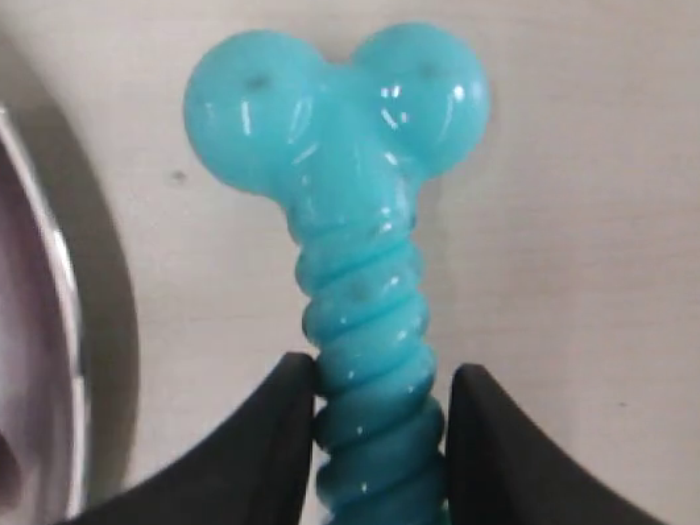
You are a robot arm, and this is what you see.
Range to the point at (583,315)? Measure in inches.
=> Approximately 5.9 inches.
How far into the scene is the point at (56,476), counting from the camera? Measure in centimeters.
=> Approximately 14.4 centimeters.
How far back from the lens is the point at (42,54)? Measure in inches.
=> Approximately 5.6 inches.
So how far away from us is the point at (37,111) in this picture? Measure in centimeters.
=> Approximately 14.3 centimeters.
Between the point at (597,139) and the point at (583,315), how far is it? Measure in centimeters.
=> Approximately 4.0 centimeters.
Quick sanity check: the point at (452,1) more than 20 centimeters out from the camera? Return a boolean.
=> False
